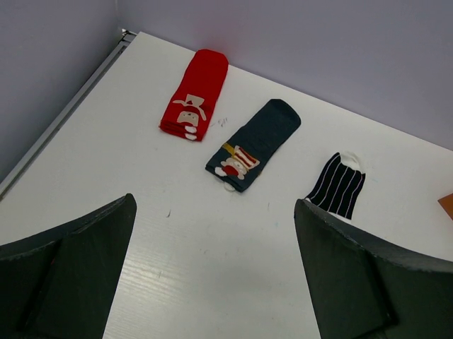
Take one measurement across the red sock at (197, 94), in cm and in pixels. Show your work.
Physical size ≈ 7.9 cm
Edges: (179, 86), (215, 102)
Size in pixels = sqrt((215 - 179)^2 + (102 - 86)^2) = 39 px
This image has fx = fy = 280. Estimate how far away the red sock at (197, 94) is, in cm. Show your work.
Distance = focal length * physical size / size in pixels = 280 * 7.9 / 39 = 56.7 cm
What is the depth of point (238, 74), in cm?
62.1
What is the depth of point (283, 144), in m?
0.546
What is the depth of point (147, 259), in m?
0.384
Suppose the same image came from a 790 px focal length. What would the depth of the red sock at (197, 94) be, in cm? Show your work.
Distance = focal length * physical size / size in pixels = 790 * 7.9 / 39 = 160.0 cm
